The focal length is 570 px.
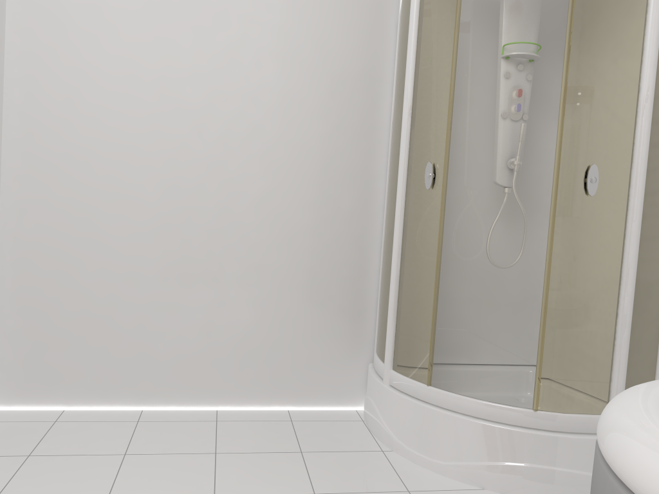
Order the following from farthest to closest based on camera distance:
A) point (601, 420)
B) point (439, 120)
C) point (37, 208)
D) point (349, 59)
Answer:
point (349, 59), point (37, 208), point (439, 120), point (601, 420)

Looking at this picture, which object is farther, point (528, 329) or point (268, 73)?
point (528, 329)

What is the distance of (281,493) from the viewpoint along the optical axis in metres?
1.92

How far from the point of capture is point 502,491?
2.02 m

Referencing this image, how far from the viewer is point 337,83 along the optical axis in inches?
105

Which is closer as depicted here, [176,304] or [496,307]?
[176,304]

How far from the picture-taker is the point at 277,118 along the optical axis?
2621 millimetres

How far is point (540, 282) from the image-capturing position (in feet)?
9.51

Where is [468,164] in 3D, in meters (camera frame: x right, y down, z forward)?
(0.68, -0.40, 2.78)

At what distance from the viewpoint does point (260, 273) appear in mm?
2658

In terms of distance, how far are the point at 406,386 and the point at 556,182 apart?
98cm

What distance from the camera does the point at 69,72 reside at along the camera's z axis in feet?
8.03

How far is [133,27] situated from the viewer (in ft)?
8.14

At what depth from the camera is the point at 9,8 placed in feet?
7.83

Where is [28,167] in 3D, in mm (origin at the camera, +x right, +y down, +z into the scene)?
(-1288, -340, 2443)

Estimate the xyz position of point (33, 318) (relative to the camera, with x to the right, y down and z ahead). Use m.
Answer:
(-1.29, 0.31, 2.49)

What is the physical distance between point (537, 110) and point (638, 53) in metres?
0.89

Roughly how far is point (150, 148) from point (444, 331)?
1632 mm

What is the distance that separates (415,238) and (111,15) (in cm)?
162

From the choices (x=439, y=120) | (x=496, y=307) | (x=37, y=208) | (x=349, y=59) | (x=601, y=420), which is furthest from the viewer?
(x=496, y=307)

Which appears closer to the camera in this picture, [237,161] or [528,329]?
[237,161]

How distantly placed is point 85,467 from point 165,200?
44.7 inches

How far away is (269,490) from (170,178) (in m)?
1.39
